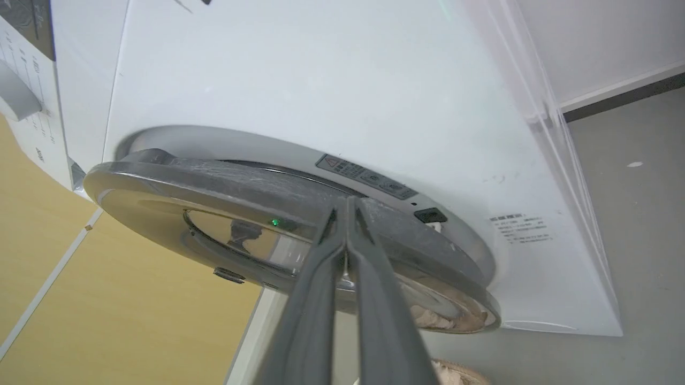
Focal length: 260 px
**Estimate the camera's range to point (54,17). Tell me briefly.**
Measured from the camera, point (54,17) is 14.7 cm away.

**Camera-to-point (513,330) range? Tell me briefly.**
Judging by eye, point (513,330) is 52.6 cm from the camera.

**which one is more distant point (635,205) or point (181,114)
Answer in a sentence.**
Of point (635,205) and point (181,114), the one sitting further away is point (635,205).

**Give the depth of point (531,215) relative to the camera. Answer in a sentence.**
Seen from the camera, point (531,215) lies at a depth of 16.6 cm.

